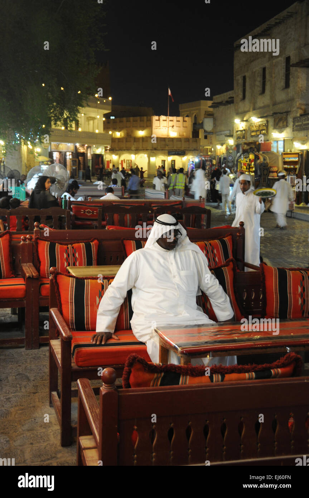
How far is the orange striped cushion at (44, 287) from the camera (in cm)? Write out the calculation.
Endpoints: (44, 278), (44, 296)
Actual size ~ 18.9 cm
Apparent size = 296 - 278 = 18 px
Focal length ~ 550 px
Depth = focal length * actual size / apparent size = 550 * 18.9 / 18 = 577.5 cm
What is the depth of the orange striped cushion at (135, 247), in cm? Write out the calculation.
Endpoints: (123, 242), (145, 242)
Actual size ~ 25.3 cm
Apparent size = 145 - 123 = 22 px
Depth = focal length * actual size / apparent size = 550 * 25.3 / 22 = 632.5 cm
